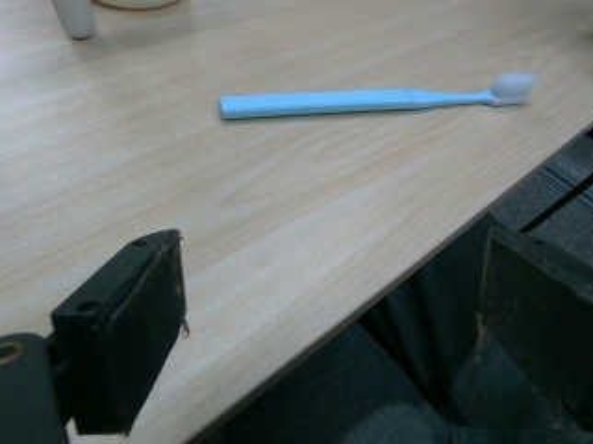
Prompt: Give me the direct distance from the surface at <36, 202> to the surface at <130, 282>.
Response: about 10.8 centimeters

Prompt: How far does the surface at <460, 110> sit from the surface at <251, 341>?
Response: about 18.6 centimeters

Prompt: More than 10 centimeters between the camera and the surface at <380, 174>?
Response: yes

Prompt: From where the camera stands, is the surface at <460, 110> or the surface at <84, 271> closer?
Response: the surface at <84, 271>

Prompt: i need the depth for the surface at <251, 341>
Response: about 13.5 centimeters

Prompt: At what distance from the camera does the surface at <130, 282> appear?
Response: about 7.3 centimeters

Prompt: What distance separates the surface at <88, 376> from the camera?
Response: about 6.4 centimeters

